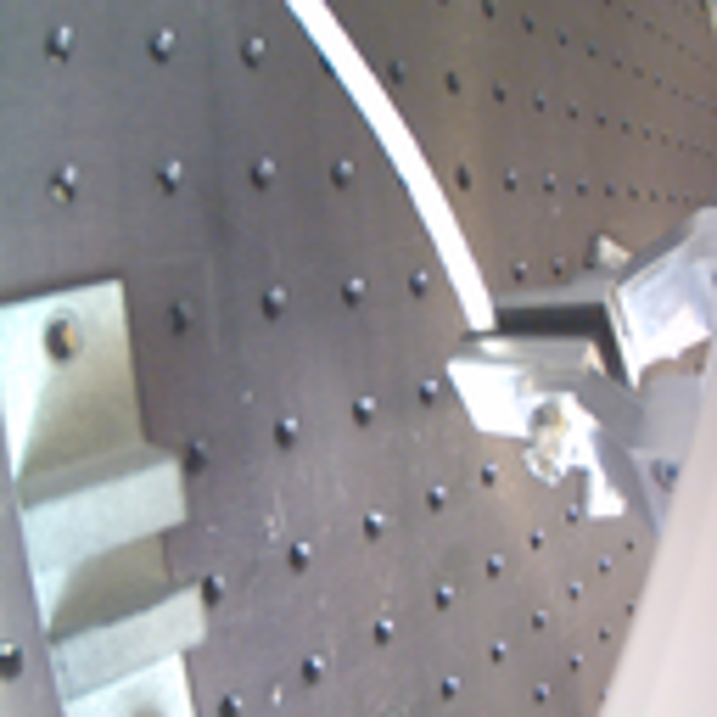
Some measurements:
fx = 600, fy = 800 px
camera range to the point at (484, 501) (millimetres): 187
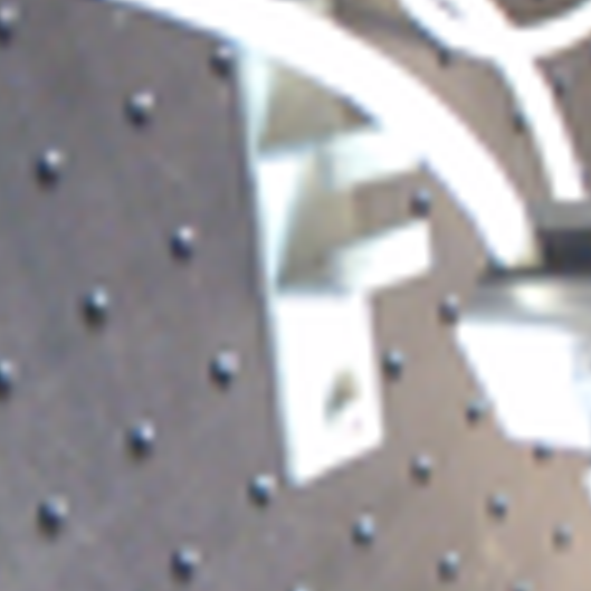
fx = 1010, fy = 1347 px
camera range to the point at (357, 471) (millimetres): 253
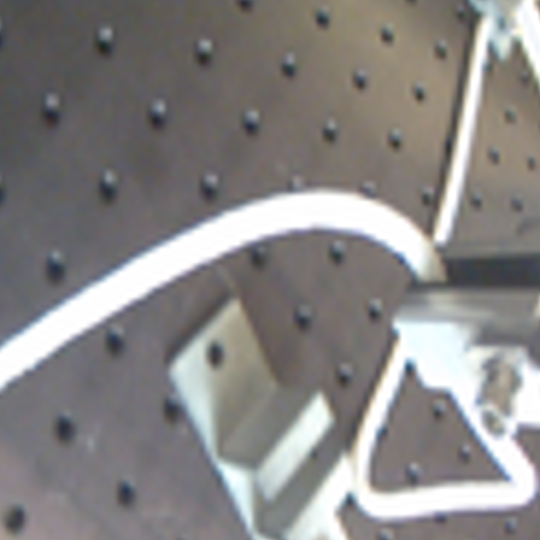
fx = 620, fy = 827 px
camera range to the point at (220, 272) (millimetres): 199
